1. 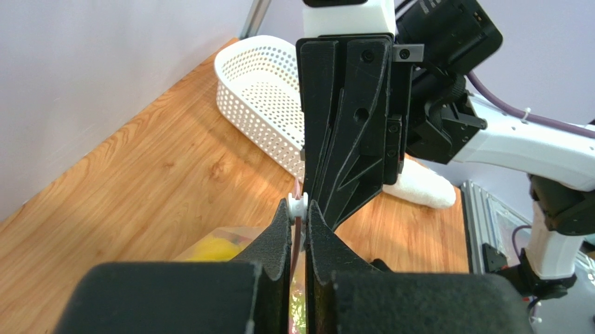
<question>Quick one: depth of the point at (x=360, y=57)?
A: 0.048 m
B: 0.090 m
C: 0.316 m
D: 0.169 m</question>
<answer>D</answer>
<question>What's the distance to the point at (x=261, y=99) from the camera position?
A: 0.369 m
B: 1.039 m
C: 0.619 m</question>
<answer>C</answer>
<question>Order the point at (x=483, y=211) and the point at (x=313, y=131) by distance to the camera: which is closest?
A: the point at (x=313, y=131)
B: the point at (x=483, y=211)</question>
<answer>A</answer>
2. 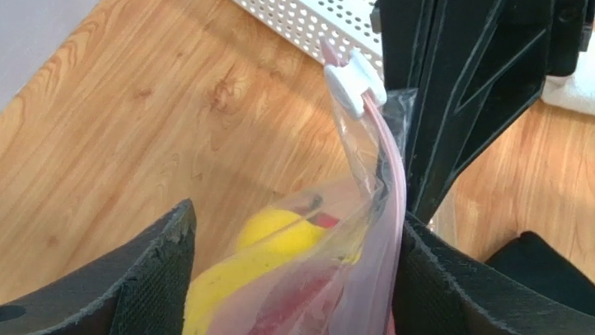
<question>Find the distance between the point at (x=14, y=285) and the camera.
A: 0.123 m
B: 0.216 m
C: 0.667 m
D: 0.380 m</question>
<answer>D</answer>
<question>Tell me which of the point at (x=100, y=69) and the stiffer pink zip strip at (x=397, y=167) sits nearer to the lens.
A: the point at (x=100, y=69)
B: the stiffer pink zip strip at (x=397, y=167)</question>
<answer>B</answer>
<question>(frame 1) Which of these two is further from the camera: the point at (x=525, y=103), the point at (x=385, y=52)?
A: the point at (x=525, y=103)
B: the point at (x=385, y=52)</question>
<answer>A</answer>
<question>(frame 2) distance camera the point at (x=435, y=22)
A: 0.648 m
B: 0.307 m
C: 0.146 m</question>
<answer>C</answer>
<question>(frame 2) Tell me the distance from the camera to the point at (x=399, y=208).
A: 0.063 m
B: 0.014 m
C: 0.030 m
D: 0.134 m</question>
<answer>D</answer>
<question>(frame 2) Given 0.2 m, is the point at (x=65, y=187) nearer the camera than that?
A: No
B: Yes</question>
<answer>A</answer>
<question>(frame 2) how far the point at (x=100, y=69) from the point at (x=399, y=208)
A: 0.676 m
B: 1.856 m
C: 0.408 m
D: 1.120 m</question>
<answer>C</answer>
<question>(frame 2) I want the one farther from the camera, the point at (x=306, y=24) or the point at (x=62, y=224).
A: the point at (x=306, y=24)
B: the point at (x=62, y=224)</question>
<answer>A</answer>
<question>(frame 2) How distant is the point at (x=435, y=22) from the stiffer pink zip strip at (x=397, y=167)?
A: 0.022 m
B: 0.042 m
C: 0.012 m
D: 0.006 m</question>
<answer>B</answer>
